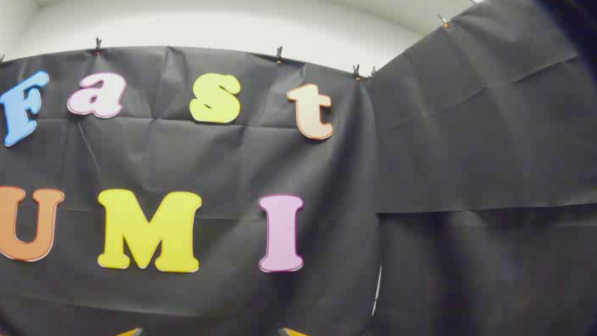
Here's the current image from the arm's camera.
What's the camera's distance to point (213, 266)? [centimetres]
83.8 cm
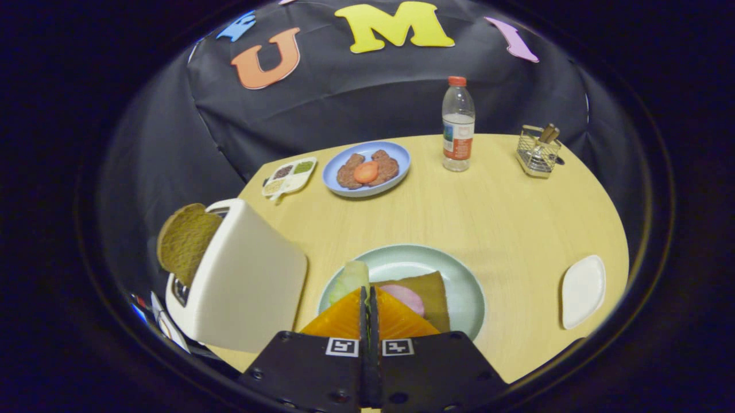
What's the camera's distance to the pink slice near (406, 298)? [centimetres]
19.4 cm
